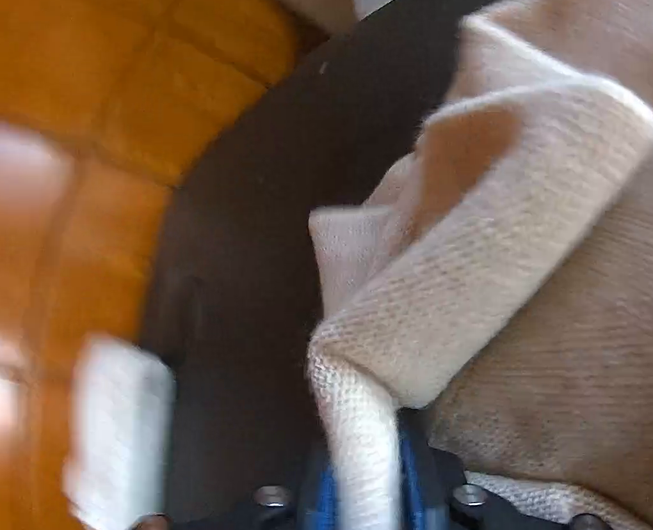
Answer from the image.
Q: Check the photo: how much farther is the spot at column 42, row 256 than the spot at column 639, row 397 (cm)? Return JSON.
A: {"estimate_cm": 45.1}
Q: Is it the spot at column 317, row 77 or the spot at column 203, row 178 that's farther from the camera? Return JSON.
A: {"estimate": "spot at column 203, row 178"}
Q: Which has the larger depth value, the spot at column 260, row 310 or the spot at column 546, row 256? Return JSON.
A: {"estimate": "spot at column 260, row 310"}
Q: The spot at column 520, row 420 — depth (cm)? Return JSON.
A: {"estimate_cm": 9.6}
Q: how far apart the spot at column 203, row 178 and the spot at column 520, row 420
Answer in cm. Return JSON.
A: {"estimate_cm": 49.5}
